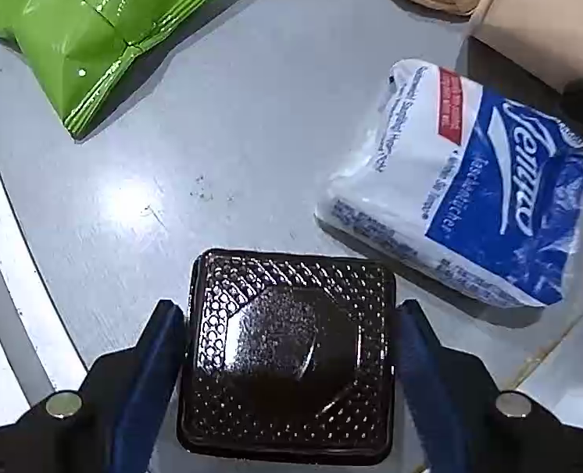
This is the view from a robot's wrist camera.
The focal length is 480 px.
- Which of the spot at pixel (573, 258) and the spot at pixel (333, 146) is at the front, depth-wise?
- The spot at pixel (573, 258).
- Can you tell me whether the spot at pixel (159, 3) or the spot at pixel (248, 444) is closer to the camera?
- It's the spot at pixel (248, 444).
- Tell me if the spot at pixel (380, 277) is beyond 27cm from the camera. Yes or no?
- no
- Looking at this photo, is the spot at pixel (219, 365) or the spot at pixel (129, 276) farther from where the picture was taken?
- The spot at pixel (129, 276).
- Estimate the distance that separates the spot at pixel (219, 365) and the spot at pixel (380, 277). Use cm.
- I get 4cm.
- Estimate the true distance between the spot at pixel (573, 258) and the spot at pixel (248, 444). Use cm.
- Straight line: 9cm.
